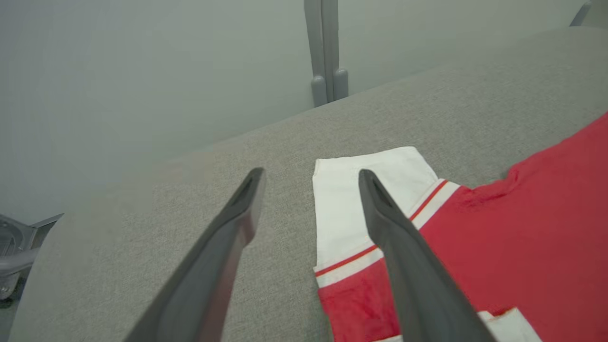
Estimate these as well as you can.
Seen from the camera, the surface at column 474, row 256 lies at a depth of 0.192 meters.
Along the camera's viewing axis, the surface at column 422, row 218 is 0.216 meters out.
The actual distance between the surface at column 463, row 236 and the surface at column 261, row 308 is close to 0.188 meters.
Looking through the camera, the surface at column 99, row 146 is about 0.552 meters away.
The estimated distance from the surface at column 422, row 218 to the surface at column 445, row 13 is 0.641 meters.
